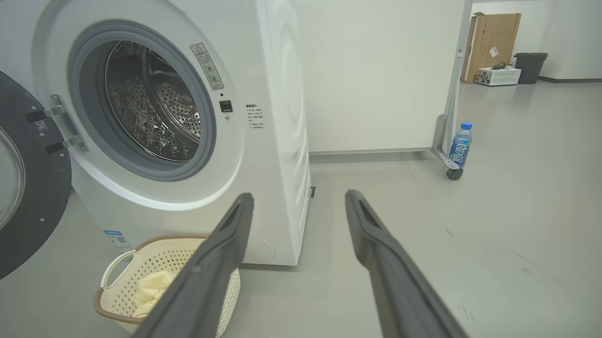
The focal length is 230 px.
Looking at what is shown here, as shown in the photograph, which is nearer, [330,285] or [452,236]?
[330,285]

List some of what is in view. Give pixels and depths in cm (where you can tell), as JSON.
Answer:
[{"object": "water bottle", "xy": [460, 144]}, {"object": "cardboard box", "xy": [491, 44], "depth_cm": 226.4}, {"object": "bin", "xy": [530, 66], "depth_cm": 217.6}]

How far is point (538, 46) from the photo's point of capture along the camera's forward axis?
7.537ft

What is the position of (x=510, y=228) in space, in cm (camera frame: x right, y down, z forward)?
(64.4, 18.4, 69.0)

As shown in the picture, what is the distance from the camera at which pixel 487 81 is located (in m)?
2.270

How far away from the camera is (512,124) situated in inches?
54.13

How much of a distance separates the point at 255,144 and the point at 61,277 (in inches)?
31.80

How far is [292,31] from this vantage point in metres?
0.559

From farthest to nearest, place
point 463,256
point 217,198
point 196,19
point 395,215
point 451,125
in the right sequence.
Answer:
point 451,125 → point 395,215 → point 463,256 → point 217,198 → point 196,19

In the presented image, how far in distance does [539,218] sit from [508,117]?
1.097 meters

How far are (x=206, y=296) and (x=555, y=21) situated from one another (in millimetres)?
3623

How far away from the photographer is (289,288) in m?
0.599

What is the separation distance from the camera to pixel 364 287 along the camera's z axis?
58.0cm

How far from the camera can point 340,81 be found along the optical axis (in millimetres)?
968

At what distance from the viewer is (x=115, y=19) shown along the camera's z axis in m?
0.387

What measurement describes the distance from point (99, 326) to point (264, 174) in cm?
57.0

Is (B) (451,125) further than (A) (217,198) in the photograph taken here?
Yes

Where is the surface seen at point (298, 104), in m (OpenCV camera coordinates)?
(-0.004, -0.180, 0.662)
